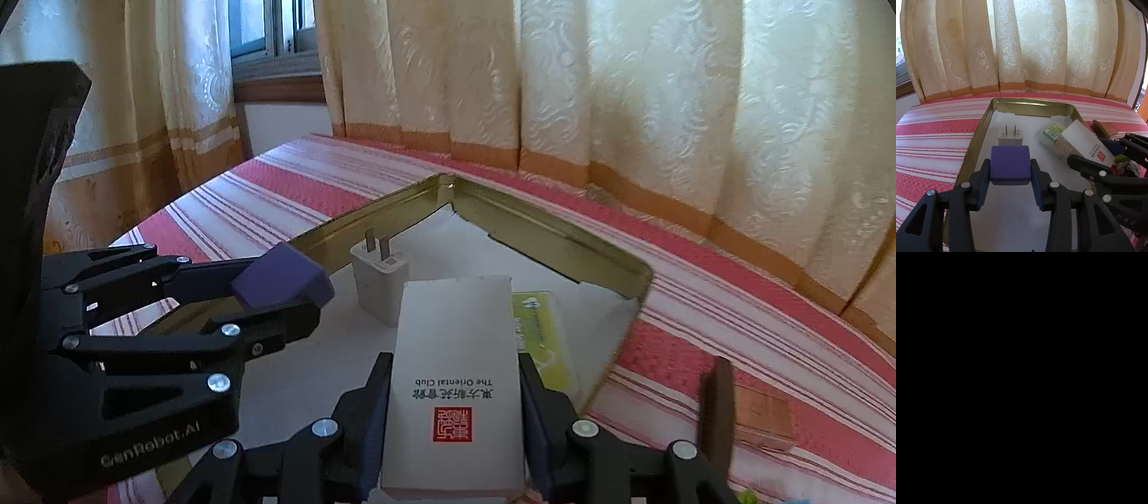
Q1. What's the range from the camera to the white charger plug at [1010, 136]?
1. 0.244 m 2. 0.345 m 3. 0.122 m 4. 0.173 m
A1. 4

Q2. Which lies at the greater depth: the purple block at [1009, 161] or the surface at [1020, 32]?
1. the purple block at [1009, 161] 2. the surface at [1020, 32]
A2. 2

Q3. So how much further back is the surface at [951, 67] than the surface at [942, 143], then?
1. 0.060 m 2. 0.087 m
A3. 2

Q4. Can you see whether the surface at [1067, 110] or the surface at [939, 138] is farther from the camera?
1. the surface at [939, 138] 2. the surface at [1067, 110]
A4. 2

